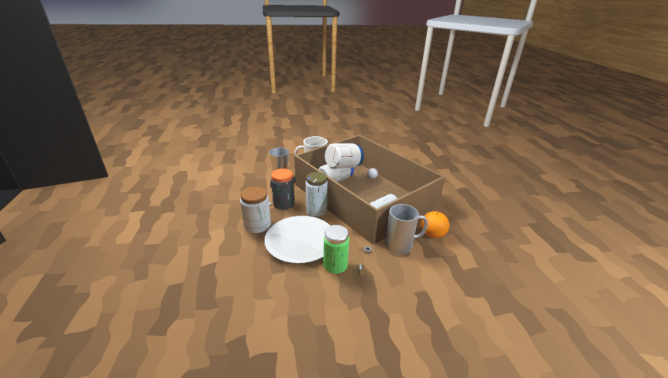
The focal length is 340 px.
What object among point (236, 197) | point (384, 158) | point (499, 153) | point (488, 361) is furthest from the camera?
point (499, 153)

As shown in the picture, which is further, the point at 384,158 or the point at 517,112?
the point at 517,112

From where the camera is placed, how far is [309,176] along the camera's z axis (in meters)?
1.020

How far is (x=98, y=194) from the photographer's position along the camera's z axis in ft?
3.750

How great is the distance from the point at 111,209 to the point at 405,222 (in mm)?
912

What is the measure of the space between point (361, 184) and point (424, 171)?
23.5cm

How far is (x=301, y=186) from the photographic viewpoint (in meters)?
1.193

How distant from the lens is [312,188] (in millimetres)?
1007

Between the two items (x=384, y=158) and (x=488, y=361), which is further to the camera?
(x=384, y=158)

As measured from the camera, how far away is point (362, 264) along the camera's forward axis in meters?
0.898

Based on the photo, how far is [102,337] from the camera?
0.705 m

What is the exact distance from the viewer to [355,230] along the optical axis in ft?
3.318

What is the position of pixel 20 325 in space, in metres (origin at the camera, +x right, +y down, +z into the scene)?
(-0.666, 0.291, 0.724)

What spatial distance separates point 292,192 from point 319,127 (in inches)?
26.78

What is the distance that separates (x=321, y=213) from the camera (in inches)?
41.74

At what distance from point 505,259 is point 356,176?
0.576 m

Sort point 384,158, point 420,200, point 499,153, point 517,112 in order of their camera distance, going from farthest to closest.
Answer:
1. point 517,112
2. point 499,153
3. point 384,158
4. point 420,200

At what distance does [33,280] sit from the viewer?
2.713ft

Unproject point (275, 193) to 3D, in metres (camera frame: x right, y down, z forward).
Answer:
(-0.183, 0.014, 1.062)

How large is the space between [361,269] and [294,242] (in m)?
0.210

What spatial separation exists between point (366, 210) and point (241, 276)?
369 mm

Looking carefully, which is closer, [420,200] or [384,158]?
[420,200]

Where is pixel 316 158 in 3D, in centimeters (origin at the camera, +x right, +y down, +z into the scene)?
(-6.4, -10.9, 122.3)
